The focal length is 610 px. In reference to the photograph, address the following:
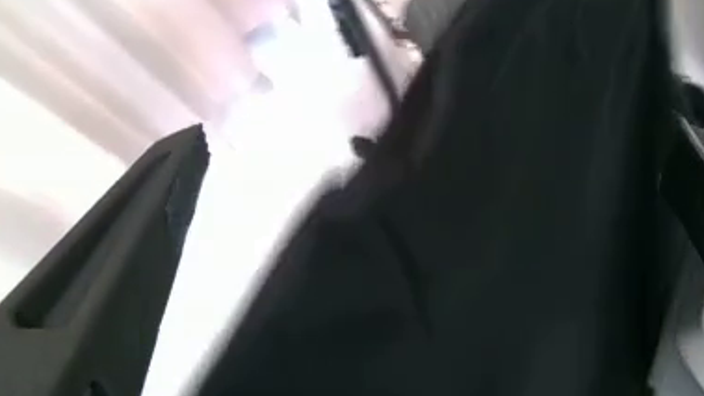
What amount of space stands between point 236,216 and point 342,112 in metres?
0.351

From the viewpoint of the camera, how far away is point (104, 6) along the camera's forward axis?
44.51 inches

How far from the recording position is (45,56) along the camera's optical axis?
1.079 m

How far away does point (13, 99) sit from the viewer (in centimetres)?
104.7

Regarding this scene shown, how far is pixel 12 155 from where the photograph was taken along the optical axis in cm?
108.3

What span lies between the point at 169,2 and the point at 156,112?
229 millimetres

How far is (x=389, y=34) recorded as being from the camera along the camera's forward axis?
0.932 m

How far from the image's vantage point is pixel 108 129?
122.3 cm

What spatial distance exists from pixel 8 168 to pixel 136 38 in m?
0.337

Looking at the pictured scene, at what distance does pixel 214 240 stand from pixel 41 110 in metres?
0.477

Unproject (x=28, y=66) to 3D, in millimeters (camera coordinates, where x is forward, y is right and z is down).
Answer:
(1058, -552, -228)

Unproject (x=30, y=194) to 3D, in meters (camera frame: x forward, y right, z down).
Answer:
(1.137, -0.581, -0.008)

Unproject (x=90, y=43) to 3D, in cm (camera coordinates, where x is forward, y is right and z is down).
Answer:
(112.9, -48.0, -28.6)

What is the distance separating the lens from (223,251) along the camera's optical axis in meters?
1.402

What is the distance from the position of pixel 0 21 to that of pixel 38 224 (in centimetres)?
37.3

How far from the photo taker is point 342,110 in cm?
146.8

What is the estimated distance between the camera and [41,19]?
41.29 inches
